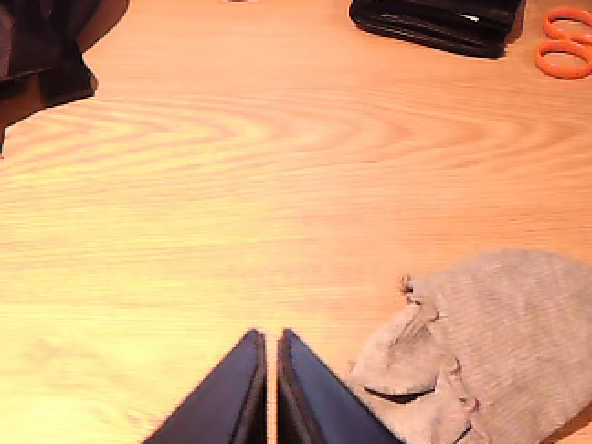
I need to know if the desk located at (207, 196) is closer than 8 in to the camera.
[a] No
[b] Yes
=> a
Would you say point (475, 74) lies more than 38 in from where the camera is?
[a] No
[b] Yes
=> a
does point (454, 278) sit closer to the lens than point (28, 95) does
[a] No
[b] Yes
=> b
